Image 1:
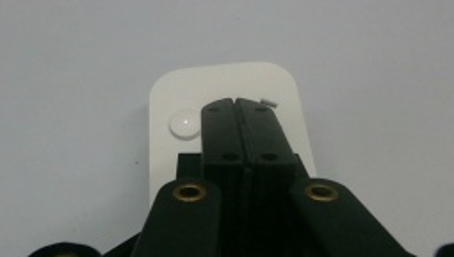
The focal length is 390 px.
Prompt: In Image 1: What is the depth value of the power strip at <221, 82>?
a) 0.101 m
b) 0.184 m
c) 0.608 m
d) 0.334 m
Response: b

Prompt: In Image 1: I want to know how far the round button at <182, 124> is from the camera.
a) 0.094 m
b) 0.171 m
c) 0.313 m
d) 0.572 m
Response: b

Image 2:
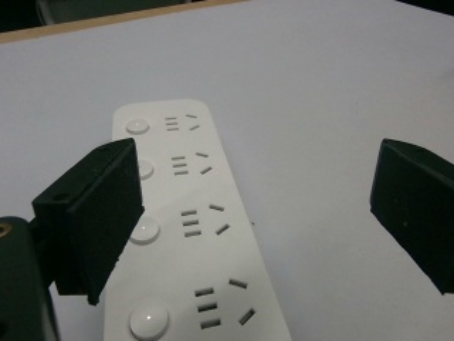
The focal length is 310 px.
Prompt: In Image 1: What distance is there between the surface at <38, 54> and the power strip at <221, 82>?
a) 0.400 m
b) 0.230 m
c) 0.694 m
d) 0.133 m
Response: d

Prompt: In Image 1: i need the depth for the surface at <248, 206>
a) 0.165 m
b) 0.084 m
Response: b

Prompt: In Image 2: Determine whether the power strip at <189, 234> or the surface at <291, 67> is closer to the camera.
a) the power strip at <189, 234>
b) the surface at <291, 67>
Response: a

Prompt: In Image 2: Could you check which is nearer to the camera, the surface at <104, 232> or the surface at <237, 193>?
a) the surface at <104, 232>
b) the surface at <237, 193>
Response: a

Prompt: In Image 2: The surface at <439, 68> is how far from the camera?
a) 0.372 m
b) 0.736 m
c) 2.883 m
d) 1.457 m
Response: a

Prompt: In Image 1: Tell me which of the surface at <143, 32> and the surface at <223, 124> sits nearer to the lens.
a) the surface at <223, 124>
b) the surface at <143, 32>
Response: a

